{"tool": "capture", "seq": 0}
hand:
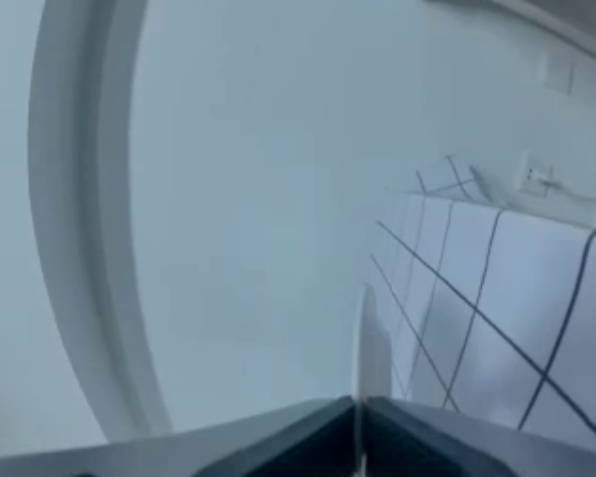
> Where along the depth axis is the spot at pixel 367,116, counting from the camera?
21.0 inches
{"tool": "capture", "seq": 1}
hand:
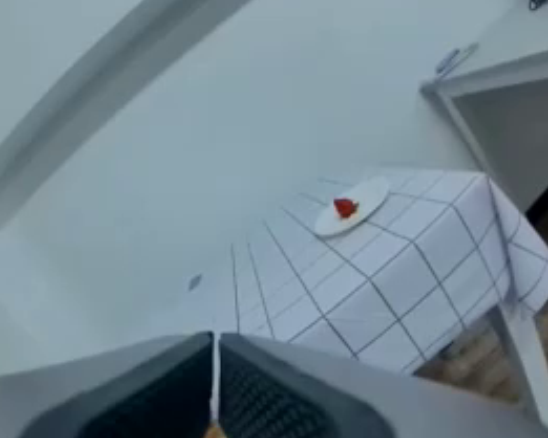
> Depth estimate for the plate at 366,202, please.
21.5 inches
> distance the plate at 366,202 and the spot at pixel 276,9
28.0 inches
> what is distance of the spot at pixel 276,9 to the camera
33.9 inches
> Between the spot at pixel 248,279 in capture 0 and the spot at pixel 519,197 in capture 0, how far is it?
26.2 inches
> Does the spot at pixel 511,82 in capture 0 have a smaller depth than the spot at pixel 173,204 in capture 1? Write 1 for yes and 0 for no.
1
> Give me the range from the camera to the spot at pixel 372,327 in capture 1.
14.7 inches
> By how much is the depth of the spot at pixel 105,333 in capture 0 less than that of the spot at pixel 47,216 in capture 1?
7.2 inches
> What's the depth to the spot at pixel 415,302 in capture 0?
10.2 inches
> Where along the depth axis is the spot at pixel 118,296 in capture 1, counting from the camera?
41.0 inches
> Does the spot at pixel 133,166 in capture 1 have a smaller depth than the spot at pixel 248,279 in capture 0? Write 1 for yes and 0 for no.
0
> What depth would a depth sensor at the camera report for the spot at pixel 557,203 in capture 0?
20.7 inches
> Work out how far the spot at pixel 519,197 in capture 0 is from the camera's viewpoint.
21.2 inches
